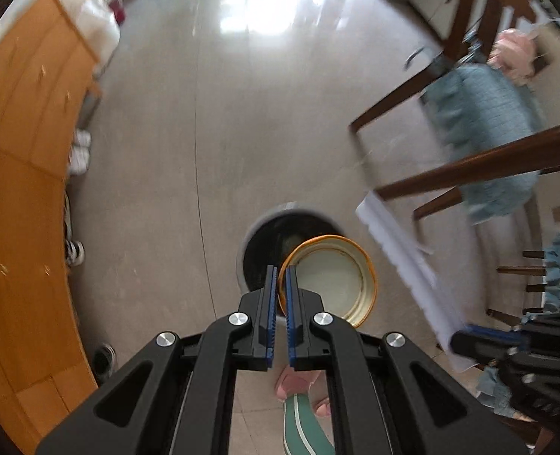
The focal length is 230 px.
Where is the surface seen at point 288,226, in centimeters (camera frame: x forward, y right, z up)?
(45.4, 1.8, 0.2)

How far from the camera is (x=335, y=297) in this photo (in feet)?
0.453

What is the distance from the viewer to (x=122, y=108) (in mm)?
678

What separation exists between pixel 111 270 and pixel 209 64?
842 millimetres

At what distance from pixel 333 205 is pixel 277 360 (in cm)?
50.6

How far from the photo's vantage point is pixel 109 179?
0.649 meters

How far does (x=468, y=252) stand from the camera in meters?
0.702

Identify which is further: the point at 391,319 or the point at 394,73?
the point at 394,73

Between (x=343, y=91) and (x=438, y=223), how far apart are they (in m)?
0.601

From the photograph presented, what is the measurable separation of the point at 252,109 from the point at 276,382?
893 mm

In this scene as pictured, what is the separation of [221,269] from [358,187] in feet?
1.599

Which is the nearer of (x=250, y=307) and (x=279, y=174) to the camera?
(x=250, y=307)

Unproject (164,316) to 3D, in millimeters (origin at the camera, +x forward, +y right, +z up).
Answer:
(618, -360, -278)

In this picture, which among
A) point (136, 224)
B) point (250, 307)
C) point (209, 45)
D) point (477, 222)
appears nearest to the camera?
point (250, 307)

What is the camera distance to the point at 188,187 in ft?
2.180

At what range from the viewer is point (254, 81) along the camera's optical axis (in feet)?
2.355

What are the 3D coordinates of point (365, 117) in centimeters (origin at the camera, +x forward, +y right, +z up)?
(63.5, 26.9, 34.5)

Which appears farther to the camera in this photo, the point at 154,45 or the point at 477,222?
the point at 154,45

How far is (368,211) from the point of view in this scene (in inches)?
7.56

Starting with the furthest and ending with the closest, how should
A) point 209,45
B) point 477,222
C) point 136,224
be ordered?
point 209,45 → point 136,224 → point 477,222

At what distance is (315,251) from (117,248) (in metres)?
0.745

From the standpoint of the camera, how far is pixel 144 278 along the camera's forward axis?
24.66 inches

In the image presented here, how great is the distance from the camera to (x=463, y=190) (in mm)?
416
